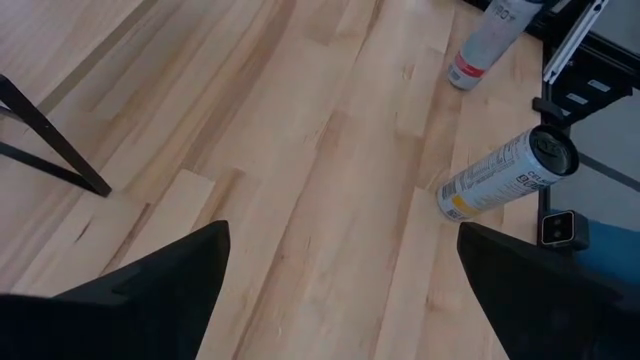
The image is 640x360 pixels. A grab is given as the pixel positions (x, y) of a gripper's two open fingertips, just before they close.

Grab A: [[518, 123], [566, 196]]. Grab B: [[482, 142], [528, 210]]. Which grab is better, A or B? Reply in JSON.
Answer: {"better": "A", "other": "slips"}

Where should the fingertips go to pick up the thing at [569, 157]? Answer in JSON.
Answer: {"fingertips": [[507, 132], [551, 196]]}

